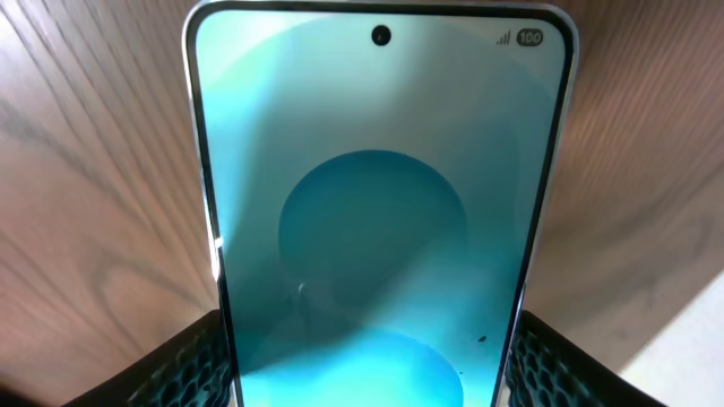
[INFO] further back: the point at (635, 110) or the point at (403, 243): The point at (635, 110)
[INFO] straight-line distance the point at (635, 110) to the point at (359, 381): 236 millimeters
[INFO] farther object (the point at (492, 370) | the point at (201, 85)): The point at (492, 370)
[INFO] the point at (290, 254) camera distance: 80 millimeters
